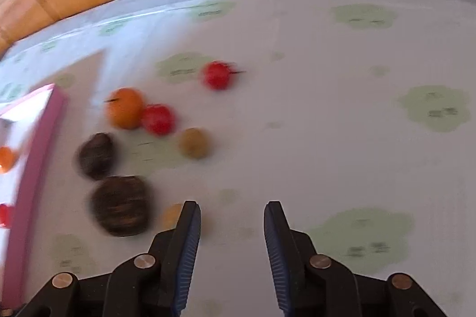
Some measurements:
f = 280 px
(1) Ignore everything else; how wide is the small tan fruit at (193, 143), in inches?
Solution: roughly 0.9 in
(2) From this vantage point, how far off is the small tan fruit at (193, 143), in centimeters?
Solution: roughly 20.1 cm
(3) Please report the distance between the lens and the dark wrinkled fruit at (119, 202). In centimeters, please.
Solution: roughly 18.4 cm
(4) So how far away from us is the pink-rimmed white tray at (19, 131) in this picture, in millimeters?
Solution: roughly 327 mm
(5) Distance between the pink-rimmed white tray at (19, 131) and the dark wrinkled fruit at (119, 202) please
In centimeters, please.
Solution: roughly 28.5 cm
